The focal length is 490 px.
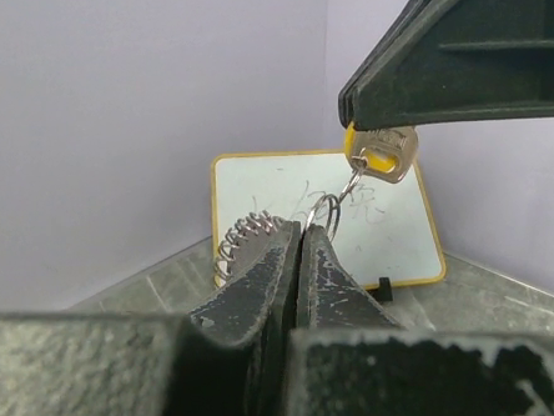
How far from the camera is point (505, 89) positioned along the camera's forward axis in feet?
0.52

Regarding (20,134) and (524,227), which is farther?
(524,227)

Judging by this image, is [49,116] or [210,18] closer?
[49,116]

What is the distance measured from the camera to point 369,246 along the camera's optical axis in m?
0.64

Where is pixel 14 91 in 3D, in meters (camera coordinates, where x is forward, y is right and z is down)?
(0.523, -0.270, -0.121)

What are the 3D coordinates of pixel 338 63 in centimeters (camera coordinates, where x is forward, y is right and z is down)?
(81.4, 10.5, -24.7)

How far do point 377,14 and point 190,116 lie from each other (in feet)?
1.07

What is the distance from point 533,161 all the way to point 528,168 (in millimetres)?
12

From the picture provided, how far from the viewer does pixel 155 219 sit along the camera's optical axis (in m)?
0.71

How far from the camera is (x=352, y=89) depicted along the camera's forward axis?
152mm

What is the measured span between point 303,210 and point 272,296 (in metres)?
0.58

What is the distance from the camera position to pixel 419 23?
145 mm

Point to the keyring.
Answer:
(333, 204)

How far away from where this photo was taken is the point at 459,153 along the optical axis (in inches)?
28.04

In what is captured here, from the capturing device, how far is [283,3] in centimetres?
72.9

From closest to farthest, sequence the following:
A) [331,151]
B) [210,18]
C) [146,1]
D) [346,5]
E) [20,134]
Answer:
[20,134], [146,1], [210,18], [331,151], [346,5]

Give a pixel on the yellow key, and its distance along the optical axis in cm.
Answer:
(382, 155), 15.9 cm

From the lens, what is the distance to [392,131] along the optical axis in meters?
0.16

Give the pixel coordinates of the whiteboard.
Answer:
(407, 232)

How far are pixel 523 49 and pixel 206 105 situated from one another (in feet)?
1.94
